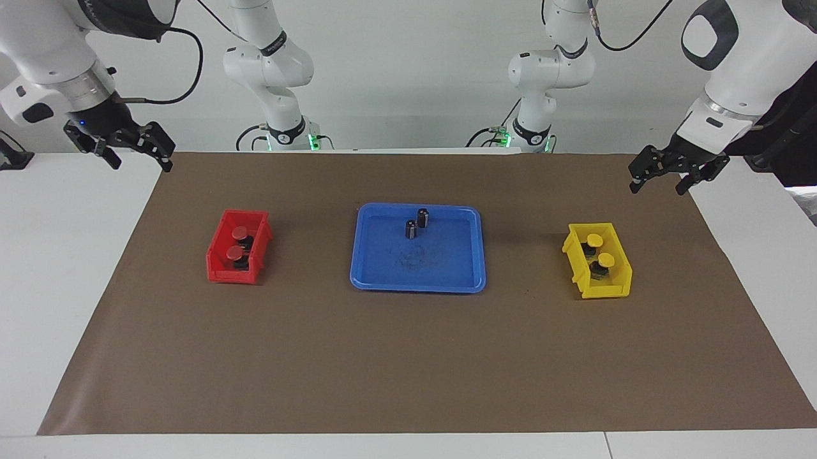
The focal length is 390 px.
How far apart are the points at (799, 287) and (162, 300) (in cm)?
159.3
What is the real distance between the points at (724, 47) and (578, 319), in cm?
60.4
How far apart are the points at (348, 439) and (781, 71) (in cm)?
89.9
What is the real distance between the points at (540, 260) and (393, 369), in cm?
47.1
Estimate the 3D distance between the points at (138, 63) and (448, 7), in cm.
128.4
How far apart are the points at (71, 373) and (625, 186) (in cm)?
147.7
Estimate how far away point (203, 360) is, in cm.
86.1
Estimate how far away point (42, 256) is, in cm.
99.6
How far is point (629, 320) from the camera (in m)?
0.930
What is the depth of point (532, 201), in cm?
113.7
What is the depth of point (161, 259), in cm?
100.2
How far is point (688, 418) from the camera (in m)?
0.810
